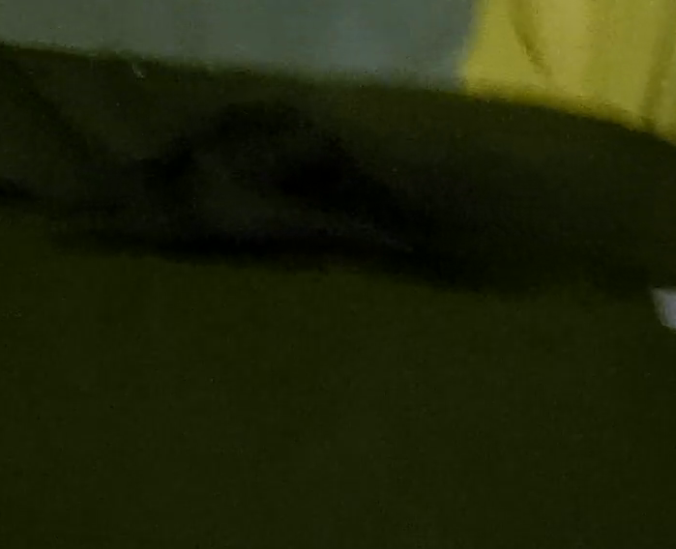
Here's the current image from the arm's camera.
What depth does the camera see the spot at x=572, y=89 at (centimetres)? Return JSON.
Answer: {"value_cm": 96.0}
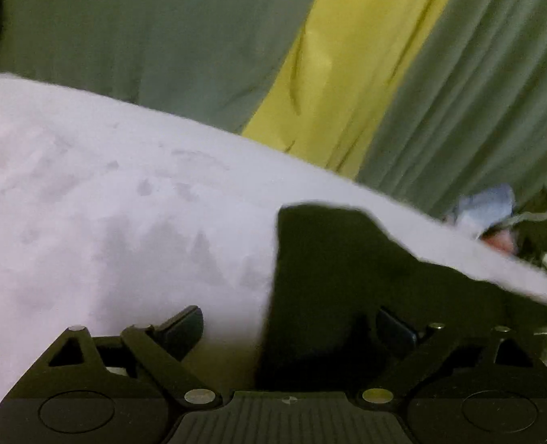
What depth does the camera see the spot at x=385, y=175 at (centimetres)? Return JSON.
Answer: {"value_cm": 107.9}
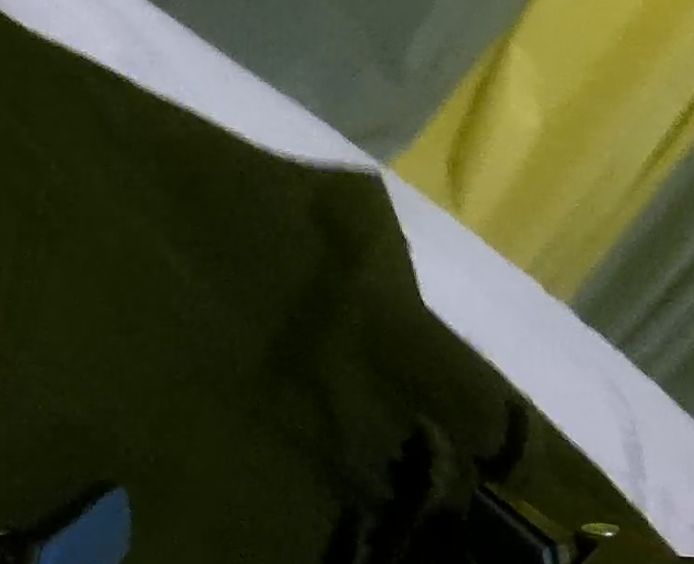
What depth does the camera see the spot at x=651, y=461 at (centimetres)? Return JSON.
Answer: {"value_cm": 36.1}
